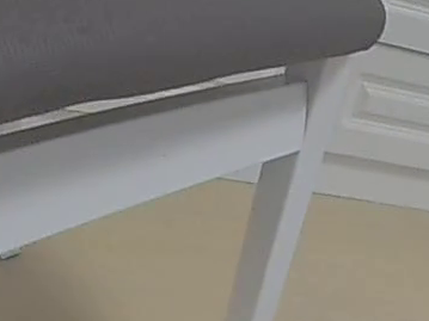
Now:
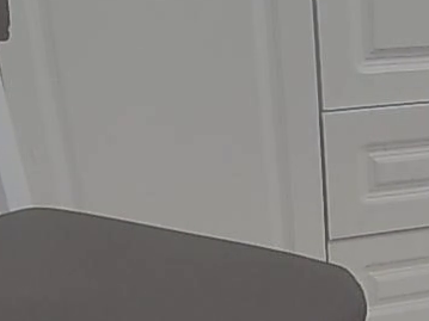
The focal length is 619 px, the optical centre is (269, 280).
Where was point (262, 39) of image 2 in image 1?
out of view
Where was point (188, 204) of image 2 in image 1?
out of view
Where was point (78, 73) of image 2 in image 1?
out of view
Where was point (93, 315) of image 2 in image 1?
out of view
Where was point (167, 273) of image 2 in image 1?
out of view
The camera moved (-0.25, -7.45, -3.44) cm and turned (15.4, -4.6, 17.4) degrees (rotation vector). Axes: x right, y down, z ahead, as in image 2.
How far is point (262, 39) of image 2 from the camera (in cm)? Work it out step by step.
In image 1: out of view, so can't triangulate
Depth ~ 75.0 cm
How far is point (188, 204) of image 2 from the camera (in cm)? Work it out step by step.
In image 1: out of view, so can't triangulate
Depth ~ 82.5 cm
